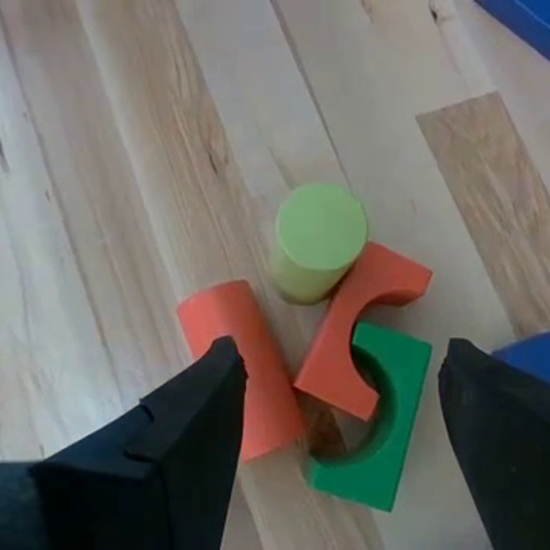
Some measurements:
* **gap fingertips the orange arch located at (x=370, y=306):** 84 millimetres
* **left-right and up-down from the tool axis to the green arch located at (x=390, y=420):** right by 24 millimetres / down by 52 millimetres
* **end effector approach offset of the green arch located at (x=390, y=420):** 52 millimetres
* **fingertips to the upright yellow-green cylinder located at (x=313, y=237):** left by 4 millimetres / up by 15 millimetres / forward by 53 millimetres
